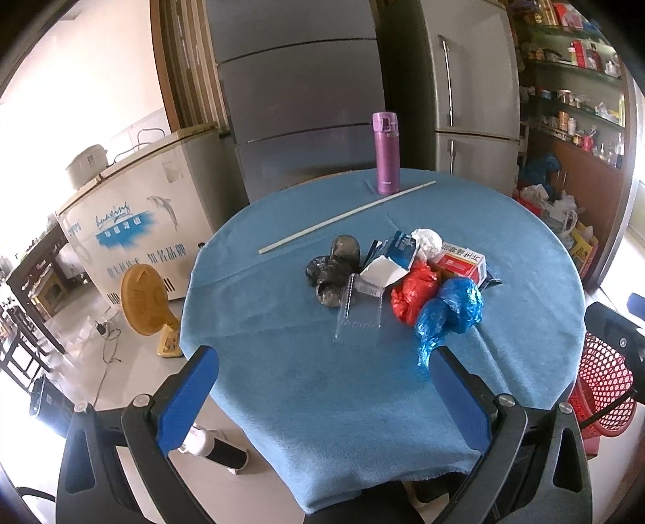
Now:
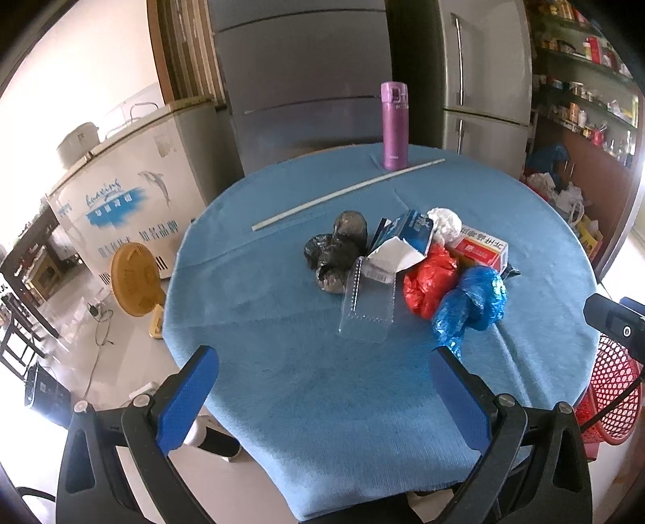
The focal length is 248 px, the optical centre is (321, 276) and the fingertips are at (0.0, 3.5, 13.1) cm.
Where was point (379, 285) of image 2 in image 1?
[371, 298]
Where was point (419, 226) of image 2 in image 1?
[404, 245]
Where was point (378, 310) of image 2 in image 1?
[369, 319]
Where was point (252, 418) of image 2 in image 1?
[261, 413]
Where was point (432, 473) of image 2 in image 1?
[419, 457]
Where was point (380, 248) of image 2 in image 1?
[369, 266]
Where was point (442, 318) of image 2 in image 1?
[422, 322]
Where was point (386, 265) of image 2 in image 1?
[376, 280]
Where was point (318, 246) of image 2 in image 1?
[317, 267]
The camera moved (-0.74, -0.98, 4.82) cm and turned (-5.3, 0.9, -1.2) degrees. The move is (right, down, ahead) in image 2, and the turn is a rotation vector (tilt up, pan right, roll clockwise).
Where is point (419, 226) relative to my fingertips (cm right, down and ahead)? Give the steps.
Match in image 1: (404, 245)
Lens distortion: too large to triangulate
Depth by eye ~ 28.1 cm
Right of the camera ~ 11.9 cm
Down from the camera ~ -6.1 cm
From the fingertips = (right, down, depth) - fingertips = (11.9, -6.1, 28.1) - (0.0, 3.5, 13.1) = (11.9, -9.6, 15.0) cm
Would the fingertips close on that exact spot? no
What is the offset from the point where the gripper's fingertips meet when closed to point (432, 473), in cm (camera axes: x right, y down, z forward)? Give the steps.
Match in image 1: (419, 457)
Lens distortion: too large to triangulate
Depth by eye ~ 14.8 cm
Right of the camera ~ 9.7 cm
Down from the camera ~ 17.2 cm
From the fingertips = (right, down, depth) - fingertips = (9.7, 17.2, 14.8) - (0.0, 3.5, 13.1) = (9.7, 13.7, 1.7) cm
Would the fingertips close on that exact spot? no
